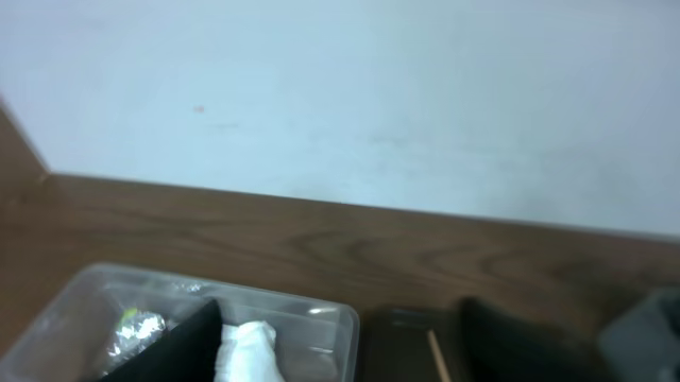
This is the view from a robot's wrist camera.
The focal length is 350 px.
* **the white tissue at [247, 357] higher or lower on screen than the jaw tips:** Lower.
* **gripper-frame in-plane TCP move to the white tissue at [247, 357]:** Left 10.7 centimetres, down 26.5 centimetres.
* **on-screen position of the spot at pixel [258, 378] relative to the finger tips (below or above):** Below.
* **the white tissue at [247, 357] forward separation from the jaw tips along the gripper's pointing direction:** 19.3 centimetres.
